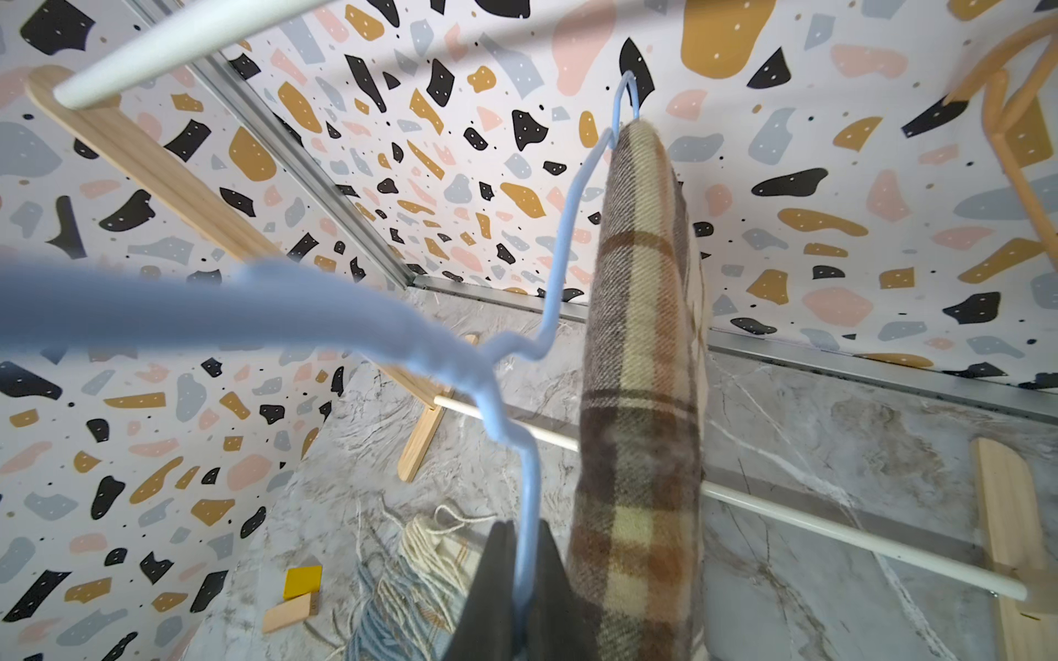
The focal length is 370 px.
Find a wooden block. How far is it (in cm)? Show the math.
Pixel: (299, 609)
Edge pixels: (262, 623), (318, 602)
Span in the image = sqrt((318 - 262)^2 + (623 - 602)^2) = 60 px
Actual span ≈ 8.2 cm
Depth = focal length * actual span / span in the image = 370 * 8.2 / 60 = 50.6 cm
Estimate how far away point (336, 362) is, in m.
0.704
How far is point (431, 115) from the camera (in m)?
0.410
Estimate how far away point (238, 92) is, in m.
0.487
